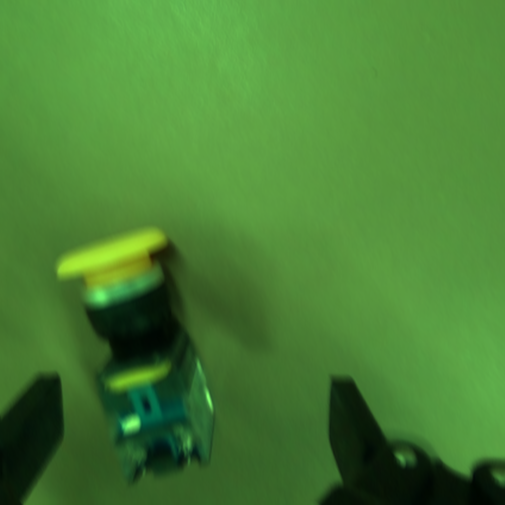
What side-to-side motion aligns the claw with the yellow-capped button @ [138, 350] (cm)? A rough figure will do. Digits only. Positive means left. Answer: +2
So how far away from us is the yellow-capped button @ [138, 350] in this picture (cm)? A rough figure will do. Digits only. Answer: 15
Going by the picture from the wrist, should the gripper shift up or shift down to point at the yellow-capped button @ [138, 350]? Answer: up
